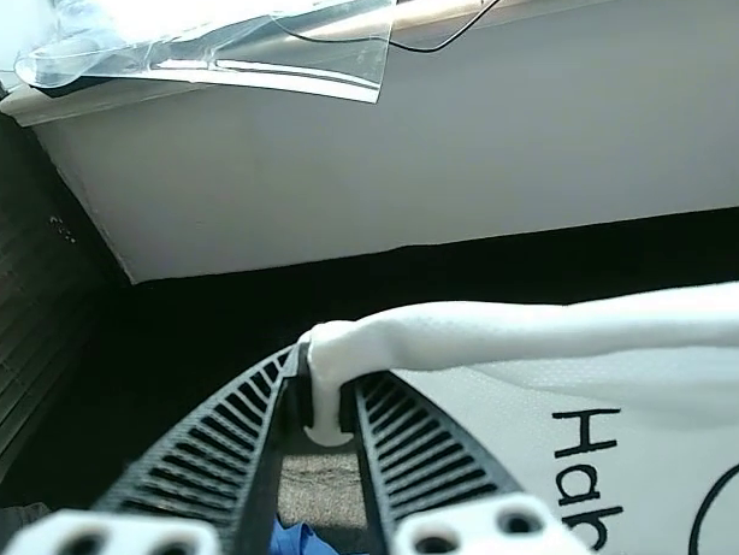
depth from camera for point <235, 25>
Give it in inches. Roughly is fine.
20 inches

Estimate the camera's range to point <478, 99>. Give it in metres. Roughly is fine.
0.56 metres

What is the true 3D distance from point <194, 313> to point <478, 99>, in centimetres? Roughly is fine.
43 centimetres

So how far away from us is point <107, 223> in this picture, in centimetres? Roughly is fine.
72 centimetres

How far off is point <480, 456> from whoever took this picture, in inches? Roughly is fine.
4 inches

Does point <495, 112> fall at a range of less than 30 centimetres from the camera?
No

